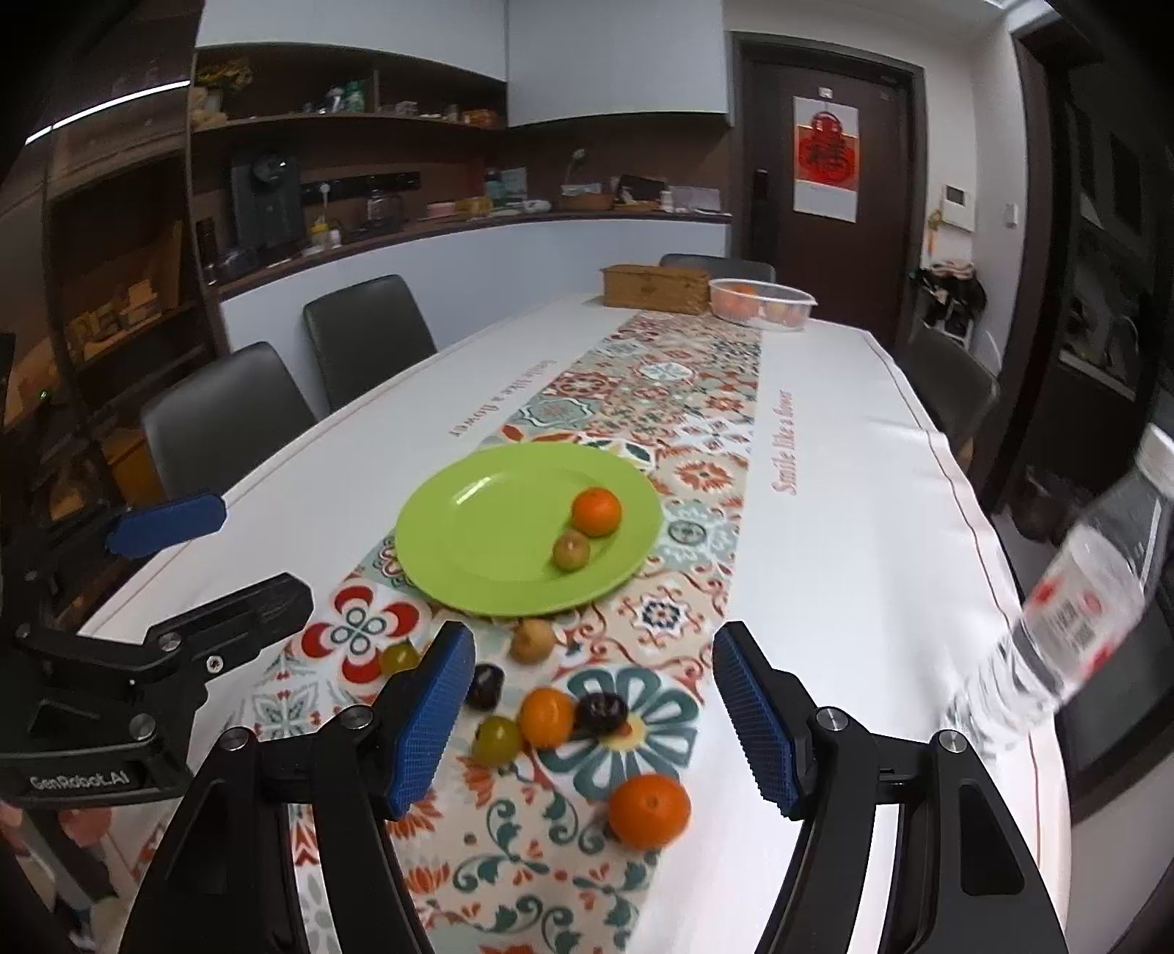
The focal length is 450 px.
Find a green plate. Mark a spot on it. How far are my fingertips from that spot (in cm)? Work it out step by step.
Where the fingertips would meet: at (597, 629), depth ≈ 12.9 cm
Green plate: at (478, 531), depth ≈ 36.9 cm
Forward = object depth - fingertip depth = 36.9 - 12.9 = 24.0 cm
Right of the fingertips ≈ -9.7 cm
Down from the fingertips ≈ -1.4 cm
Distance = √(forward² + right² + down²) = √(24.0² + (-9.7)² + (-1.4)²) = 25.9 cm
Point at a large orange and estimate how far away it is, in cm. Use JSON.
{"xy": [548, 710], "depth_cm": 21.8}
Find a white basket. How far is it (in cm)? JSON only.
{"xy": [772, 306], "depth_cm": 86.3}
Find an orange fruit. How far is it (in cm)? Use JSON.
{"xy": [650, 809], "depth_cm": 16.8}
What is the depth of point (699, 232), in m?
1.663
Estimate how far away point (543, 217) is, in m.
1.805
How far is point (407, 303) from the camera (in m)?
1.145
